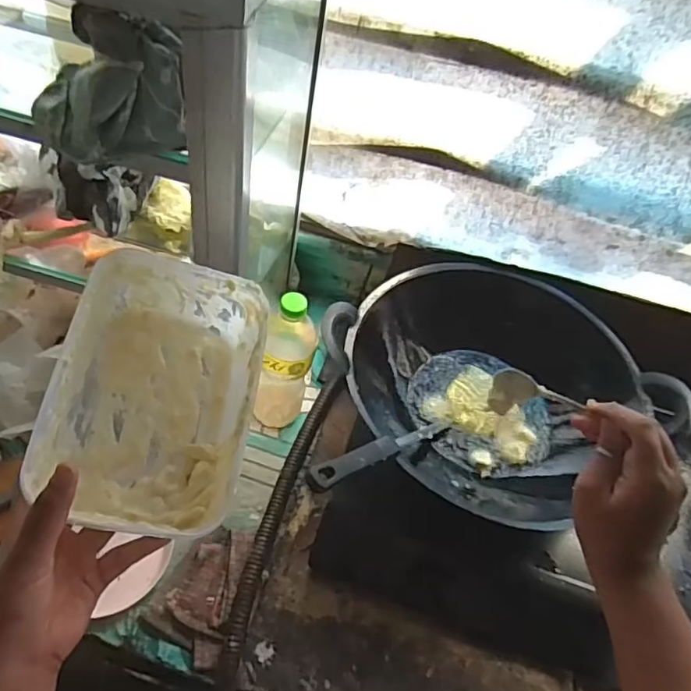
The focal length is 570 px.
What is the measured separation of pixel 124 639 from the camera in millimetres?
624

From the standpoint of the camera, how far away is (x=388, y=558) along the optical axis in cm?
70.4

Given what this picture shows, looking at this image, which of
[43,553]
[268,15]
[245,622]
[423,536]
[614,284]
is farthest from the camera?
[614,284]

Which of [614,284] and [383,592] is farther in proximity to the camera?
[614,284]

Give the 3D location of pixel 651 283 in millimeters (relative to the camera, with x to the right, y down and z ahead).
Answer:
(398, -80, 792)

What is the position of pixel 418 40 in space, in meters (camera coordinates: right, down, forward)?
(0.077, -0.335, 0.642)

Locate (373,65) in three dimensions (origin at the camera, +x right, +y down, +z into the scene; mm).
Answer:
(30, -323, 669)

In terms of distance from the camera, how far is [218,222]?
481mm

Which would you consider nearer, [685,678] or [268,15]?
[685,678]

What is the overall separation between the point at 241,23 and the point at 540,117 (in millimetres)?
428

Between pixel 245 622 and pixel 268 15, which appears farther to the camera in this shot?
pixel 245 622

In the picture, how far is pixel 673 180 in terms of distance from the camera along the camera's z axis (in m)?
0.678

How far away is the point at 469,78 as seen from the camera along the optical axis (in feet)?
2.172

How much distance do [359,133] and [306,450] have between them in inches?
17.01

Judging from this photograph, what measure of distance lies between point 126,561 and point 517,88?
24.30 inches

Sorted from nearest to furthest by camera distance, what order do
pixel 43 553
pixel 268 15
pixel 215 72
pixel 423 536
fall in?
pixel 43 553, pixel 215 72, pixel 268 15, pixel 423 536

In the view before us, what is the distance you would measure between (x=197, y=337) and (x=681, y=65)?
0.537m

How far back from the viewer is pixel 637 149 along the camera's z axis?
66.3 centimetres

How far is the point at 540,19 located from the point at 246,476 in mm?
627

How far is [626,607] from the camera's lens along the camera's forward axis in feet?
1.388

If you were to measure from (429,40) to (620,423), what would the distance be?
45.4 centimetres

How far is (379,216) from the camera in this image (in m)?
0.840

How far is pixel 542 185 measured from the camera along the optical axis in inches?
28.75
